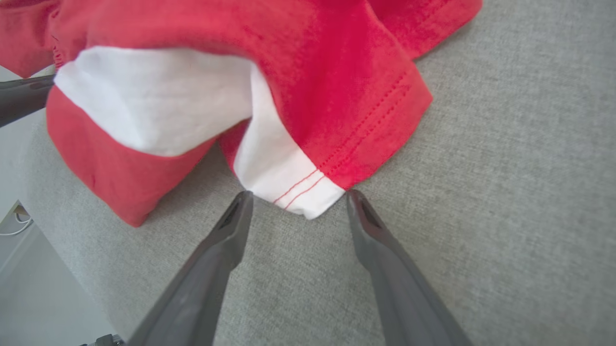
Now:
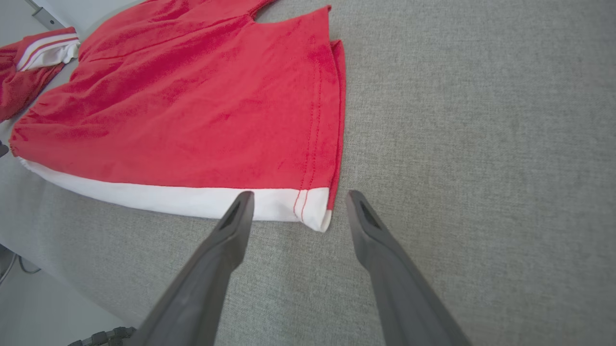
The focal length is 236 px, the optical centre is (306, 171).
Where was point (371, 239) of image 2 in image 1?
on the gripper
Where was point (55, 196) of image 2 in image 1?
[114, 221]
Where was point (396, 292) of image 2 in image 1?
on the gripper
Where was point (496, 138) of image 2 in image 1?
out of view
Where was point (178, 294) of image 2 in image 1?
on the gripper
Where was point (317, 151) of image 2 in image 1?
moved
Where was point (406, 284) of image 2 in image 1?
on the gripper
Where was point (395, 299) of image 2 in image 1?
on the gripper
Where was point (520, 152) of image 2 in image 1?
out of view
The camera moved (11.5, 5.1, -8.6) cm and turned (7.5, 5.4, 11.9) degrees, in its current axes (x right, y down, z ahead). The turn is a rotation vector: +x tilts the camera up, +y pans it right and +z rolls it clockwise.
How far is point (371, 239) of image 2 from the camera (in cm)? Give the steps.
Same point in image 1: it moves with the camera, so can't triangulate
Depth ≈ 7.9 cm
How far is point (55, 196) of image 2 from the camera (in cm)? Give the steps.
Same point in image 1: (114, 221)
Lens distortion: too large to triangulate
Depth ≈ 21.4 cm
